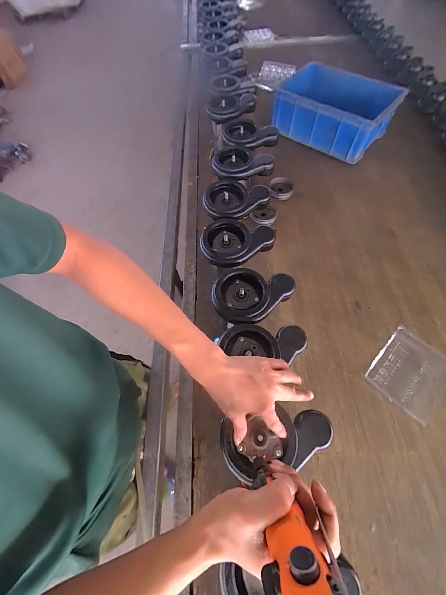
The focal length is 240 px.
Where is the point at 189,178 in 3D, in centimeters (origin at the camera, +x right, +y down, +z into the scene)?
(-12.8, -46.1, 91.6)

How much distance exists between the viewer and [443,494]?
0.462 meters

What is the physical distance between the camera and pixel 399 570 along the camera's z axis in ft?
1.394

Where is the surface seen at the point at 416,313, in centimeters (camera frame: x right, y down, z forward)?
(51.8, 4.3, 63.3)

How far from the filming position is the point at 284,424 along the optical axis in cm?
36.6

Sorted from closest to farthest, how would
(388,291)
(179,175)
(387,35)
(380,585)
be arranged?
(380,585)
(388,291)
(179,175)
(387,35)

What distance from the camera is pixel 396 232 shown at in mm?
790

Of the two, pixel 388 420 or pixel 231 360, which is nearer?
pixel 231 360

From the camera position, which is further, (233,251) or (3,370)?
(233,251)

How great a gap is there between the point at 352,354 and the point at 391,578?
0.397 metres

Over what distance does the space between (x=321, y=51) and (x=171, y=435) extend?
2333 mm

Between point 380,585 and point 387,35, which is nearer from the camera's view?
point 380,585

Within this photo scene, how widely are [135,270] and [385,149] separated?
1300mm

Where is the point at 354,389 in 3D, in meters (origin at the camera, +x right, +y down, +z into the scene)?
(0.309, 0.215, 0.555)

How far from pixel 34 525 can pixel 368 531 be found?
21.87 inches

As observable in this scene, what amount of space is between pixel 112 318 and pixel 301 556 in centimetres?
139.0

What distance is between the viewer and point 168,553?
22.9 centimetres

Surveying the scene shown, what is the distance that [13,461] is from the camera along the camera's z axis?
227 millimetres

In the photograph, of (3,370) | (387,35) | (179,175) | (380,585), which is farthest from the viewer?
(387,35)

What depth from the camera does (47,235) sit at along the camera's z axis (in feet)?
0.869

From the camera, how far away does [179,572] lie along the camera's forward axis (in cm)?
21.6

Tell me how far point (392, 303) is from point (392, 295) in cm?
2.5

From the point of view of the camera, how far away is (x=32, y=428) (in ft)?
0.782
